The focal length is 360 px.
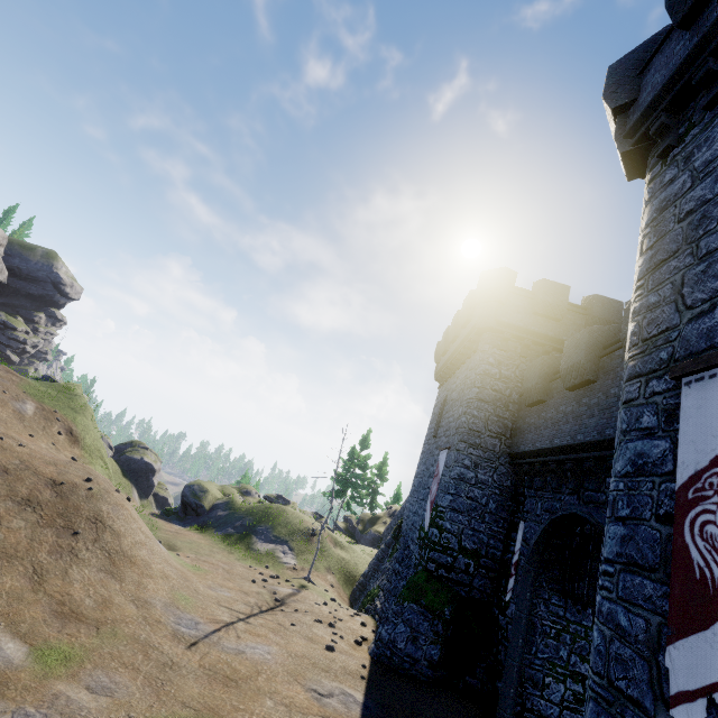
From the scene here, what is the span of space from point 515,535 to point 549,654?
3570mm

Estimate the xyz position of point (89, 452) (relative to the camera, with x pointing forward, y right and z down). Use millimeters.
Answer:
(20016, -15043, 5223)

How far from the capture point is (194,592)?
43.3 feet

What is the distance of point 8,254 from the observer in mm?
64062

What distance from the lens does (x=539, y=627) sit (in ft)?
38.3

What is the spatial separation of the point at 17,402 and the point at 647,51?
92.1 ft

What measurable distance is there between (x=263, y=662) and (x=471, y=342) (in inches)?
627

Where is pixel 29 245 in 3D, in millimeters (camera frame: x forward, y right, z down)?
(68625, -62942, -21767)

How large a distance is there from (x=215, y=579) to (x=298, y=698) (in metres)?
8.92

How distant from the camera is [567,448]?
1146 centimetres

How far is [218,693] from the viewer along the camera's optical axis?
8.18m

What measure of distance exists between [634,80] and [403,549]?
67.5 feet

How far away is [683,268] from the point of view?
571 centimetres

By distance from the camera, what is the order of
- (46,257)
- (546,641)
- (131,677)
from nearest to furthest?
(131,677)
(546,641)
(46,257)

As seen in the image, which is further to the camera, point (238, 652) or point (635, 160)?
point (238, 652)

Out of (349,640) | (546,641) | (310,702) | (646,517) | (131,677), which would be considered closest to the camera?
(646,517)

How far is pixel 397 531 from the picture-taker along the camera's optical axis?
23.1 meters

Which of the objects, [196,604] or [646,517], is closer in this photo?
[646,517]

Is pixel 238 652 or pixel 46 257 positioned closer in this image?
pixel 238 652

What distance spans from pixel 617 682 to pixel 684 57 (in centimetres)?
1035

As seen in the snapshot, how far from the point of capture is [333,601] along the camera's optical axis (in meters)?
18.0

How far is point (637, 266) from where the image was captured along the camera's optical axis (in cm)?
703

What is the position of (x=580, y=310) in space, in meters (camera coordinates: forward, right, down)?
(17.53, 10.82, -2.38)
